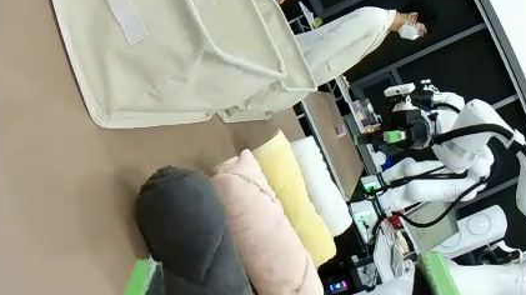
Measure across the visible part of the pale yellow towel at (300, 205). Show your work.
Physical span ≈ 20.5 cm
Edges: (267, 142), (329, 258)
Span in the image = √((329 − 267)² + (258 − 142)²) = 132 px
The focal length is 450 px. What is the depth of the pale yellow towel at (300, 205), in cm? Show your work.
Depth = focal length × physical span / span in the image = 450 × 20.5 / 132 = 69.9 cm
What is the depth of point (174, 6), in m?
0.369
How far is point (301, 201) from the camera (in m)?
0.694
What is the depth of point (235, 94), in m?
0.544
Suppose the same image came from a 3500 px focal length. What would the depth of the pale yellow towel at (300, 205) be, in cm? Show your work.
Depth = focal length × physical span / span in the image = 3500 × 20.5 / 132 = 543.6 cm
